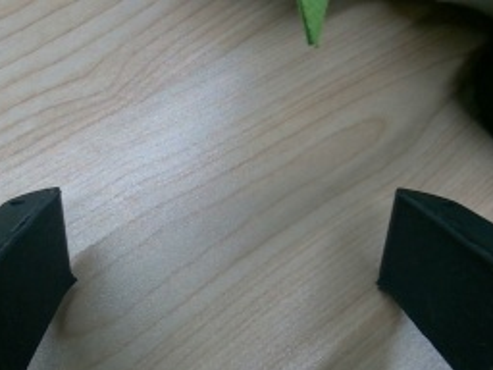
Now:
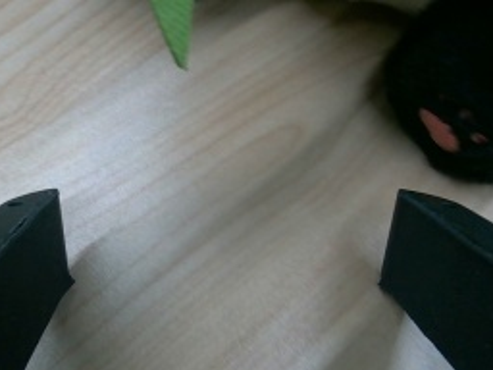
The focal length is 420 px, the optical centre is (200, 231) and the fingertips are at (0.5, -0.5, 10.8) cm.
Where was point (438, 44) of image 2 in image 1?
out of view
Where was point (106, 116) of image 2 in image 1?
[196, 98]
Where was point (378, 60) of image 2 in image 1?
[462, 61]
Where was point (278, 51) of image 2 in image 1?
[362, 47]
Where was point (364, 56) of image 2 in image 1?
[449, 57]
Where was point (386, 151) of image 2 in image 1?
[469, 148]
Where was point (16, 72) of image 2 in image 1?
[108, 52]
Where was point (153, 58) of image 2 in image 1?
[240, 47]
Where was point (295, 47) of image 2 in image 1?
[379, 45]
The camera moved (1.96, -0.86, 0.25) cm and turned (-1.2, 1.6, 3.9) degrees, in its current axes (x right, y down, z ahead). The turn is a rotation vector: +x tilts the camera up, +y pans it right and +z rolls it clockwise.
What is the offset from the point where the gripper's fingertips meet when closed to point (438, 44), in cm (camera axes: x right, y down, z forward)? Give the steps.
In image 1: out of view, so can't triangulate
Depth: about 9.6 cm
Right of the camera = (x - centre x) * depth / focal length = (438 - 200) * 9.6 / 420 = 5.4 cm
Down from the camera = (y - centre y) * depth / focal length = (44 - 231) * 9.6 / 420 = -4.3 cm
Offset = (right, down, depth) - fingertips = (5.4, -4.3, 9.6) - (0.5, -0.5, 10.8) = (4.9, -3.8, -1.2) cm
Would the fingertips close on that exact spot? no
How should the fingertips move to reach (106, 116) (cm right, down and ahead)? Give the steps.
In image 1: (196, 98)
Lens distortion: small
With the camera's turn undone = (196, 98) rotated by (1.2, -1.6, -3.9) degrees = (175, 89)
Shift in x = 175 - 106 = 69 px
Pixels from centre = 175 - 200 = -25 px
Depth = (focal length * move right - pixels from centre * move ahead) / shift = (420 * 1.96 - (-25) * 0.25) / 69 = (823.2 - (-6.25)) / 69 = 829.45 / 69 = 12.0 cm
Right of the camera = (x - centre x) * depth / focal length = (106 - 200) * 12.0 / 420 = -2.7 cm
Down from the camera = (y - centre y) * depth / focal length = (116 - 231) * 12.0 / 420 = -3.3 cm
Offset = (right, down, depth) - fingertips = (-2.7, -3.3, 12.0) - (0.5, -0.5, 10.8) = (-3.2, -2.8, 1.2) cm
Would the fingertips close on that exact spot? no
